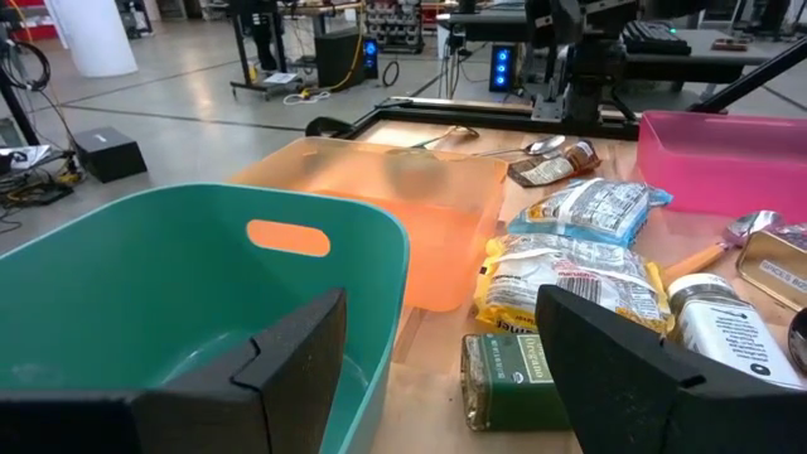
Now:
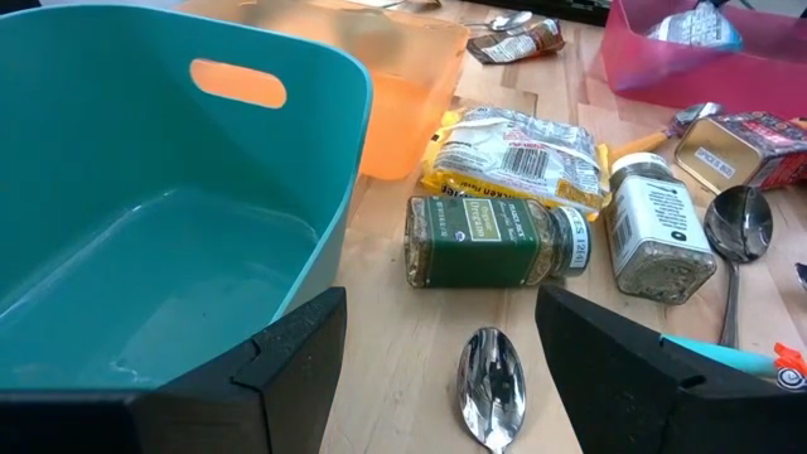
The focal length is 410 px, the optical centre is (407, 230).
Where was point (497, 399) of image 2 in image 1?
out of view
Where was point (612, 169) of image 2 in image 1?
[669, 291]
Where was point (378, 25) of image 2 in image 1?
[422, 162]
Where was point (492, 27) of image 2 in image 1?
[528, 152]
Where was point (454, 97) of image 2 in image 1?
[499, 222]
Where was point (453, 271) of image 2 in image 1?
[514, 414]
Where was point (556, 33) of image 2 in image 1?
[591, 154]
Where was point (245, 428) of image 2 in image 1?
on the gripper
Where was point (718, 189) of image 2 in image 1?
[796, 305]
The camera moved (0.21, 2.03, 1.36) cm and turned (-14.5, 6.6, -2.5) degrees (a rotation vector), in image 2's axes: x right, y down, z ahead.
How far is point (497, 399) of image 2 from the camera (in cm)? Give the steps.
Same point in image 1: out of view, so can't triangulate
Depth by eye ≈ 19.8 cm
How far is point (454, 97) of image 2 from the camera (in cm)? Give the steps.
Same point in image 1: (499, 222)
Lens distortion: small
Corrected for the turn = (499, 222) rotated by (14.5, -6.6, 2.5) degrees = (455, 120)
Shift in y = 120 - 97 = 23 px
Pixels from centre = 120 - 230 = -110 px
Depth = (focal length × move down - pixels from centre × move ahead) / shift = (410 × 2.03 - (-110) × 1.36) / 23 = (832.3 - (-149.6)) / 23 = 981.9 / 23 = 42.7 cm
